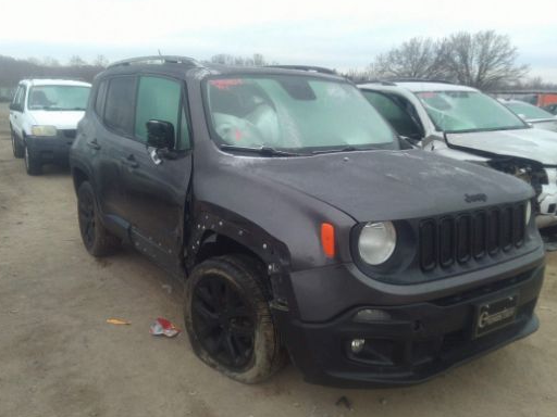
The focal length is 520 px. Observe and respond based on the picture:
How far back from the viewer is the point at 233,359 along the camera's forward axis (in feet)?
10.2

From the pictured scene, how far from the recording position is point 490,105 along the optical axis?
689 centimetres

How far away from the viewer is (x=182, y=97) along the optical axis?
3.61m

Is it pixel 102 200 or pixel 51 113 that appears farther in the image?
pixel 51 113

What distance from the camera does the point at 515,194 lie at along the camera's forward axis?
300cm

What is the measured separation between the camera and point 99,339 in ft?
12.1

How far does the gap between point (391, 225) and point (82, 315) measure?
107 inches

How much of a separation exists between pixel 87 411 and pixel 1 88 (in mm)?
66839

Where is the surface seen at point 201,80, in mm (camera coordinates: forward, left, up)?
(3579, 527, 876)

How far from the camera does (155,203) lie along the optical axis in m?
3.72

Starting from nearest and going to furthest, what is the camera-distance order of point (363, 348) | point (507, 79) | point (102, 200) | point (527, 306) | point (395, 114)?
point (363, 348) < point (527, 306) < point (102, 200) < point (395, 114) < point (507, 79)

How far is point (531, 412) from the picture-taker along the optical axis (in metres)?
2.93

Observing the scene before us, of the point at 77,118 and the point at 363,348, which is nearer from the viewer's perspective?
the point at 363,348

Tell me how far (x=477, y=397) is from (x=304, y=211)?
1609mm

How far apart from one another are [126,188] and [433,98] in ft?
13.7

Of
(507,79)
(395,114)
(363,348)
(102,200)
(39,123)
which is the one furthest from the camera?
(507,79)

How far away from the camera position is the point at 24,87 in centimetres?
1132

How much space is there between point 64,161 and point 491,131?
782 cm

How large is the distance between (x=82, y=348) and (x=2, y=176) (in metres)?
7.83

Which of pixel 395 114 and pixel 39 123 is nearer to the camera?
pixel 395 114

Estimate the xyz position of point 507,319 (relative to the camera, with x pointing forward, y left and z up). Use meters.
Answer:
(2.82, -1.25, -0.61)

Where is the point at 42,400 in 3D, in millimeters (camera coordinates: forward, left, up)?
(2957, 1374, -1120)

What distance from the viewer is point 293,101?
3774 millimetres
